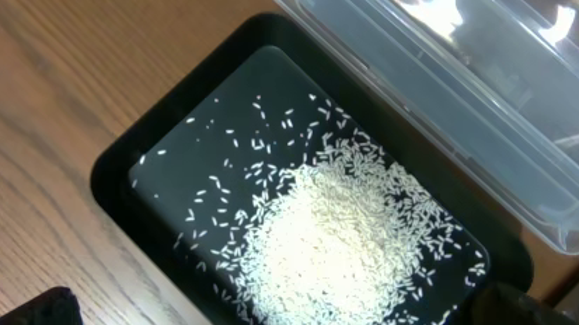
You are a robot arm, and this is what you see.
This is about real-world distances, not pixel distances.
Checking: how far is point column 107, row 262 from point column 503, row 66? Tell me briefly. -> roughly 343 millimeters
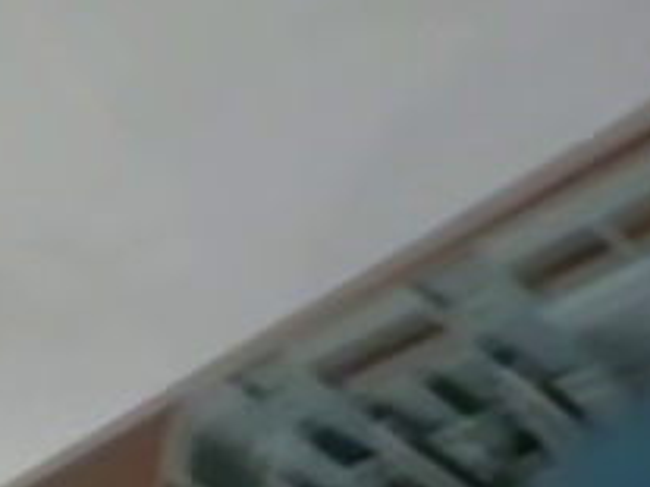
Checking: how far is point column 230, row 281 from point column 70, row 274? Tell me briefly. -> roughly 89 millimeters
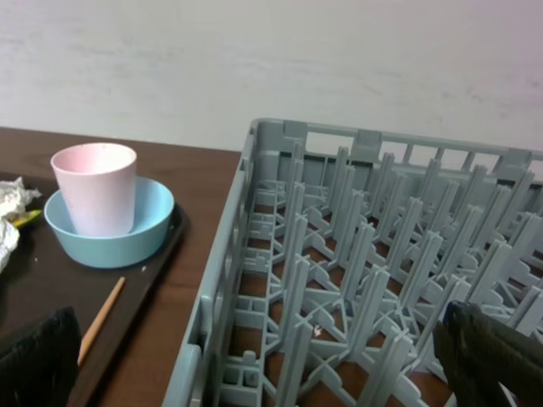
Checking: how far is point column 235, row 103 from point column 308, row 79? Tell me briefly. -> roughly 117 millimeters
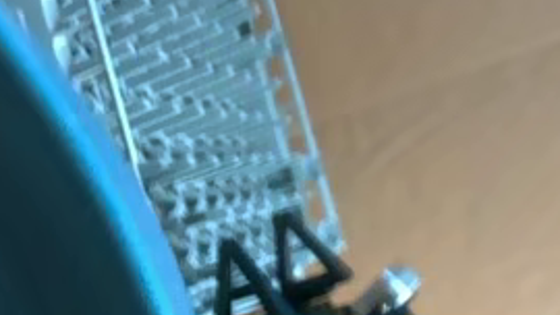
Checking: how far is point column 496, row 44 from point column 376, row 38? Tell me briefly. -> roughly 169 millimeters
